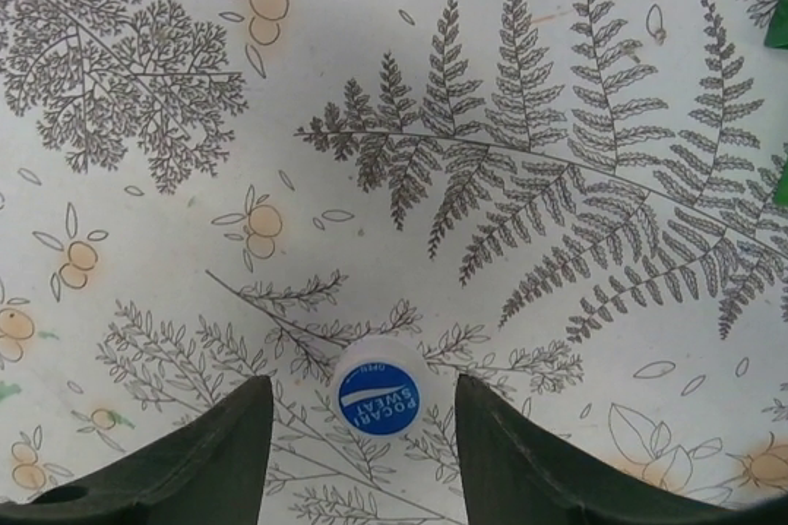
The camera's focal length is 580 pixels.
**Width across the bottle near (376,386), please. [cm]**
2.7 centimetres

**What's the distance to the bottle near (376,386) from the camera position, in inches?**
6.7 inches

